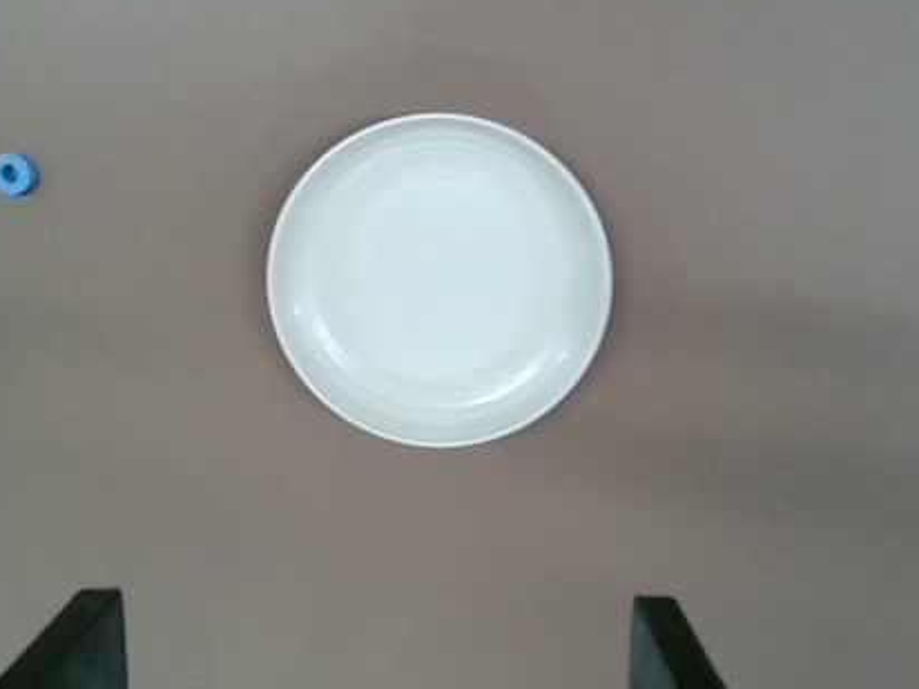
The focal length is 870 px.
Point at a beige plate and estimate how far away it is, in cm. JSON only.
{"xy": [440, 277], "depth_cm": 51.6}
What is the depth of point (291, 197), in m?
0.49
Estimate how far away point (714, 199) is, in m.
0.50
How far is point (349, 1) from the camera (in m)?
0.49
